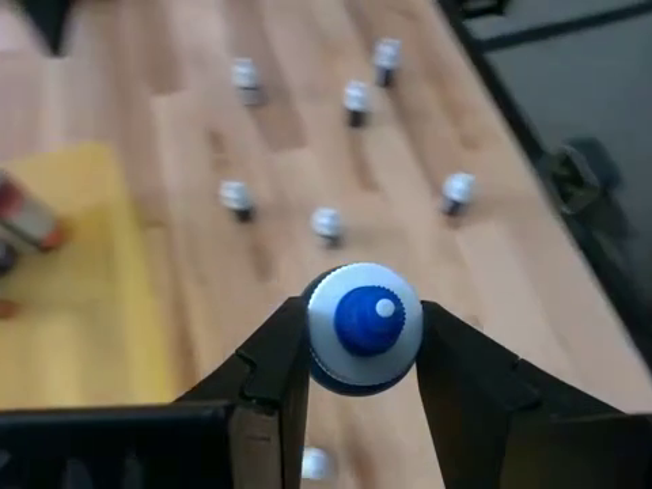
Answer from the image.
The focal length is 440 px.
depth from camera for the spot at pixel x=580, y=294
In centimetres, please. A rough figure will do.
About 34 cm

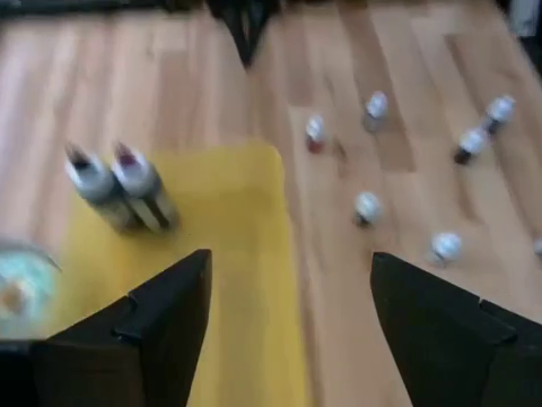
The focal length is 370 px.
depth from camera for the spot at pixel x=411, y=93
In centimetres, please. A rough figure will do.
About 45 cm

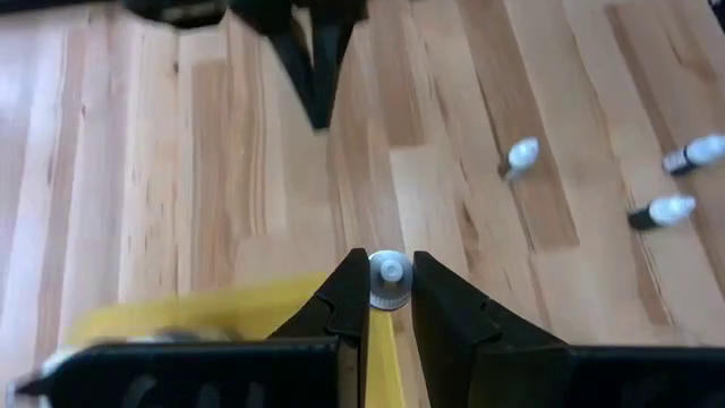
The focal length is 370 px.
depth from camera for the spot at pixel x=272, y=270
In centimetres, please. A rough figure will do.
About 28 cm

